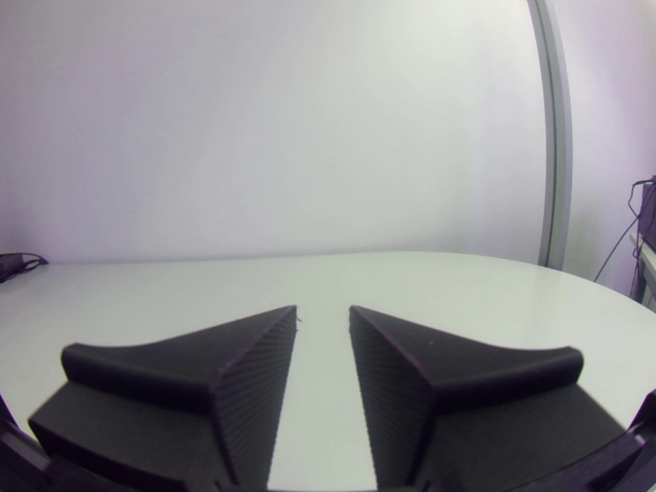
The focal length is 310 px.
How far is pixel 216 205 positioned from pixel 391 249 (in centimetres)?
46.6

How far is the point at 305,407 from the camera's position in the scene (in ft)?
0.982

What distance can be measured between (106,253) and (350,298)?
75.7cm

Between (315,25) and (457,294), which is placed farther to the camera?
(315,25)

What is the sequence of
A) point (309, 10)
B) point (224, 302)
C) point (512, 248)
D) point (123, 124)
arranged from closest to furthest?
point (224, 302) < point (309, 10) < point (123, 124) < point (512, 248)

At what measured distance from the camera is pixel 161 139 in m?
0.695

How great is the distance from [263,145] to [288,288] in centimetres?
35.4

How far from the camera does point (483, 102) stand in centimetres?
69.9

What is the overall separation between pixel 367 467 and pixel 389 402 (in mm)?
201

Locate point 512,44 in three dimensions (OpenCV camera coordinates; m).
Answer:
(0.534, -0.571, 0.643)

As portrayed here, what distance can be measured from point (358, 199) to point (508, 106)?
1.675 feet

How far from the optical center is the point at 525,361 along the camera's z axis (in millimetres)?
56

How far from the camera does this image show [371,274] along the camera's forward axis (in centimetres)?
64.4

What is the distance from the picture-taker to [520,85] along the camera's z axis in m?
0.682

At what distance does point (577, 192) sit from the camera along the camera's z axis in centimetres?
82.1

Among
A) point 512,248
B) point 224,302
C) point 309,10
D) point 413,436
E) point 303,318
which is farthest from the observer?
point 512,248

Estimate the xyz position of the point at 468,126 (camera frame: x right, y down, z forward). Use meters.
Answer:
(0.369, -0.310, 0.718)

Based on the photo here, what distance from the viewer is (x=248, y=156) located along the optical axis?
723 millimetres

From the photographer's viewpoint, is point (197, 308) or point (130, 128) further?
point (130, 128)

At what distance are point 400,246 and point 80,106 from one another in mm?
1026

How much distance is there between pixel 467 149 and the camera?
738mm

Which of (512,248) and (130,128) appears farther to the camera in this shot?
(512,248)

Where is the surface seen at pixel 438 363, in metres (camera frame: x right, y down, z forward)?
(0.025, 0.027, 0.065)
